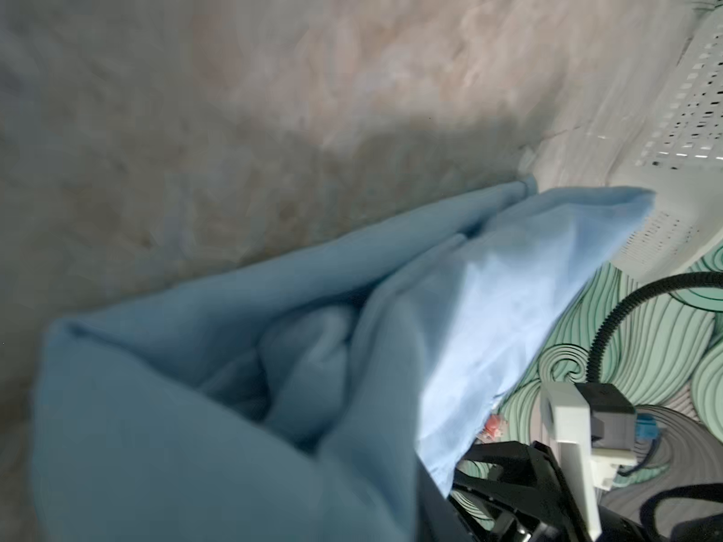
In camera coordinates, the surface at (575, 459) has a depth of 0.209 metres.
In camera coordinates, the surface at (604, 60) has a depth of 0.163 metres.
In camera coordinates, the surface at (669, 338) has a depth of 0.579 metres.
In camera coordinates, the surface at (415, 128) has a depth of 0.075 metres.
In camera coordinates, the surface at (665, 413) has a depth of 0.578 metres.
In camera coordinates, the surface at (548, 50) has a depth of 0.109 metres.
